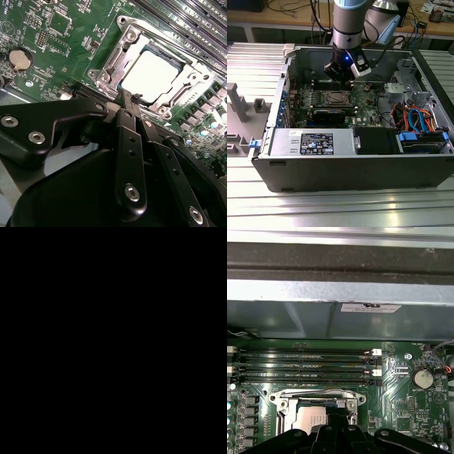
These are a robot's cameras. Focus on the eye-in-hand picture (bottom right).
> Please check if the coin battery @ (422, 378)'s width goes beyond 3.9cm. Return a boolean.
false
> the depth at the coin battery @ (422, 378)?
Looks like 19.8cm.
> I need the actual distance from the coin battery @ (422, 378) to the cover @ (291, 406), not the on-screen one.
Around 14.1cm, point to point.
